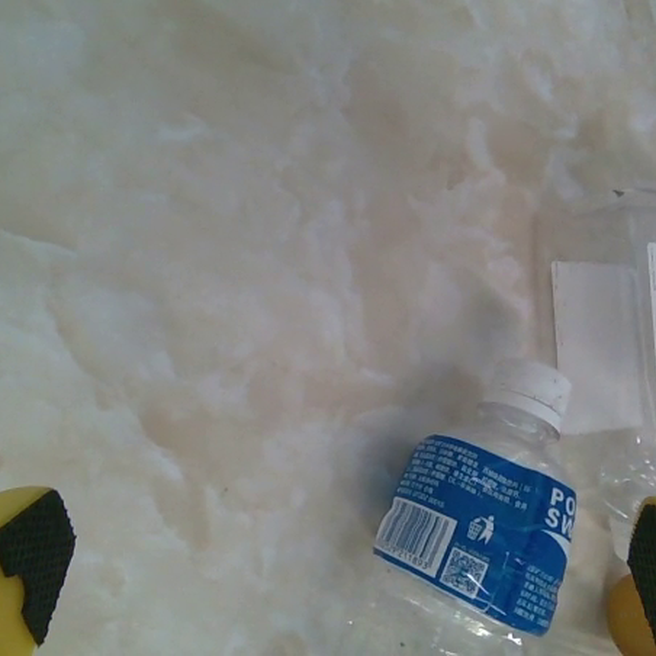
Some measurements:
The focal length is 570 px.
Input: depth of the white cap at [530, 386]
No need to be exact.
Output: 21 cm from the camera.
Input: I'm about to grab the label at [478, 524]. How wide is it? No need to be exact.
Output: 6 cm or so.
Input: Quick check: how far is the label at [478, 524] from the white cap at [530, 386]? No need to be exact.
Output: Straight line: 6 cm.
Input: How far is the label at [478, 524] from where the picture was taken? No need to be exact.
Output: I'd estimate 18 cm.
